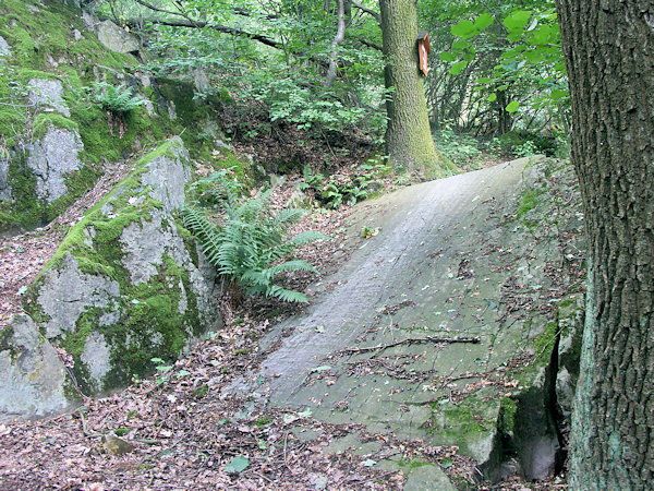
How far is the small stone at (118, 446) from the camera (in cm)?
331.6
